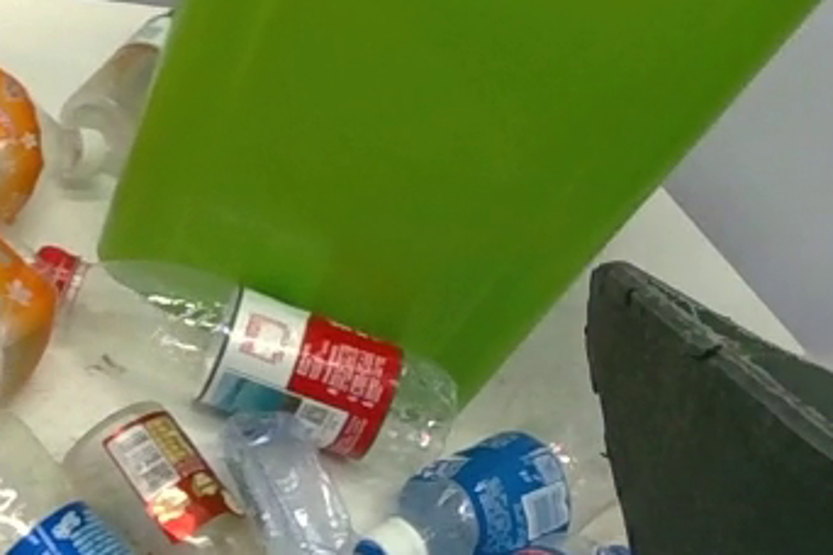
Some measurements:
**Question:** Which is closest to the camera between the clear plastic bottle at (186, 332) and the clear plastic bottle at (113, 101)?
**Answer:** The clear plastic bottle at (186, 332)

